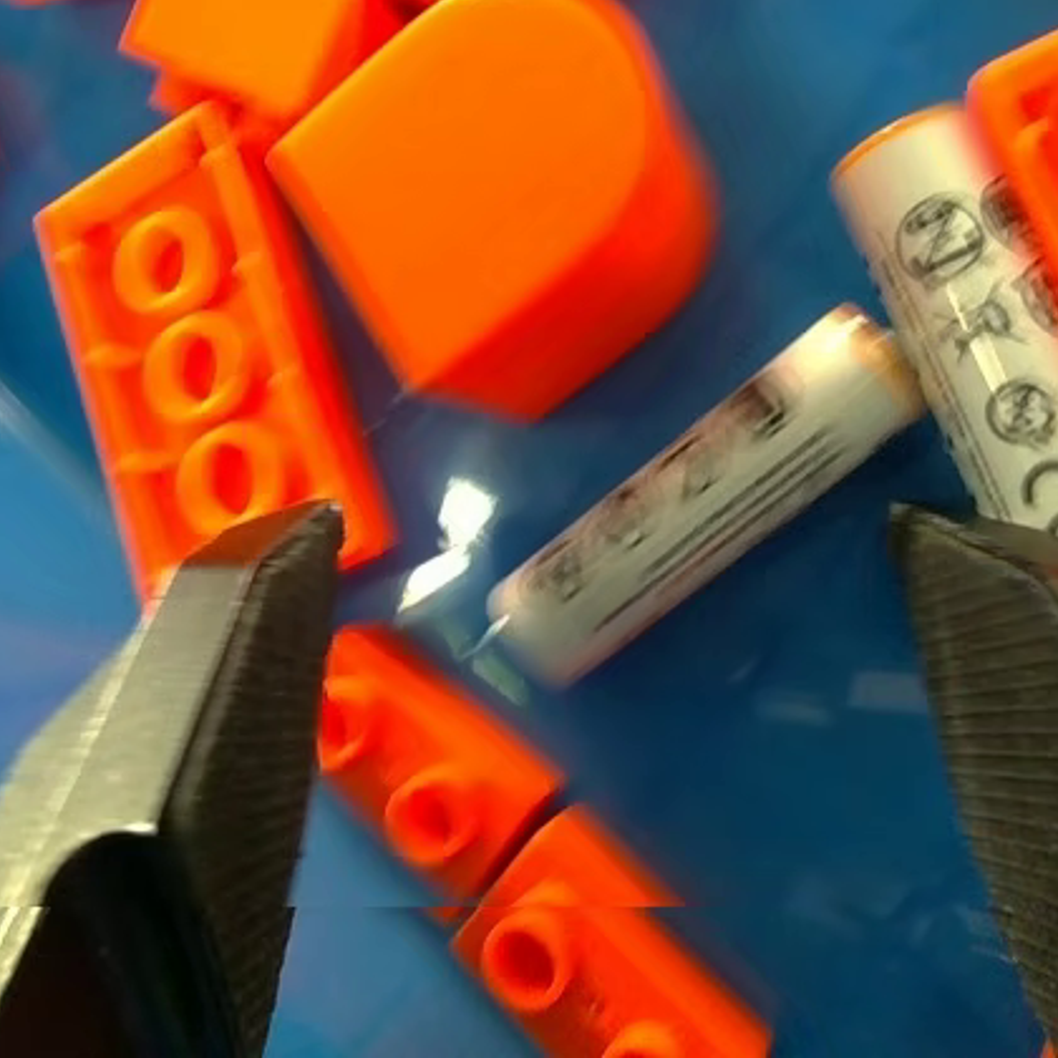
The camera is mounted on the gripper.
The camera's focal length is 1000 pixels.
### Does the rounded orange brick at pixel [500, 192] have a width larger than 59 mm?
nope

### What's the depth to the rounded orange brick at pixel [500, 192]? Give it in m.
Roughly 0.093 m.

